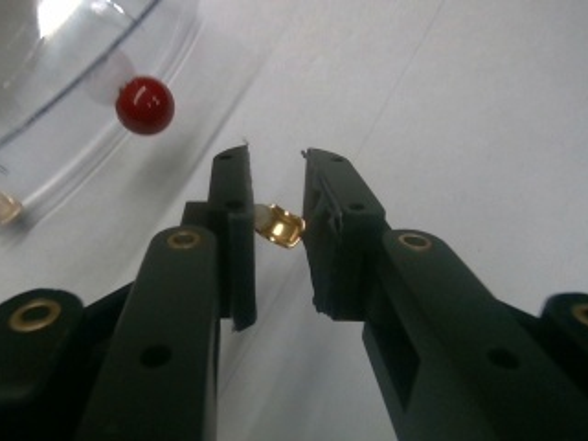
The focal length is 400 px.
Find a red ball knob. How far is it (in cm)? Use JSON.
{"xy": [146, 100], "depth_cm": 11.5}
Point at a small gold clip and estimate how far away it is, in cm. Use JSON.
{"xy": [280, 225], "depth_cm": 11.1}
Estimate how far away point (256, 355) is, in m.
0.13
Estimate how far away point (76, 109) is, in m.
0.15
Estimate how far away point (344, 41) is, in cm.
16.7
